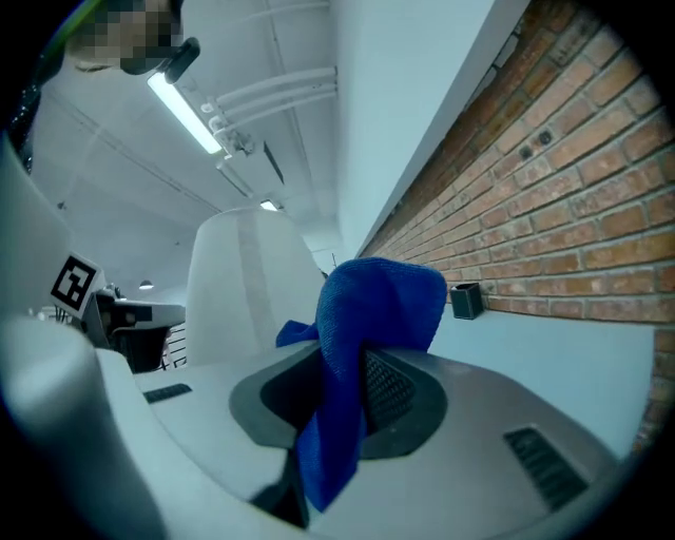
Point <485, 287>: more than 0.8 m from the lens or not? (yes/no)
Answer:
no
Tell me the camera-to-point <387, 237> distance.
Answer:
1.466 m
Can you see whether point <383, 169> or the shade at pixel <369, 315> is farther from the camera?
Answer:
point <383, 169>
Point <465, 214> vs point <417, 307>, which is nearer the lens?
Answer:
point <417, 307>
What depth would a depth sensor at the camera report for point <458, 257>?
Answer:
0.626 m
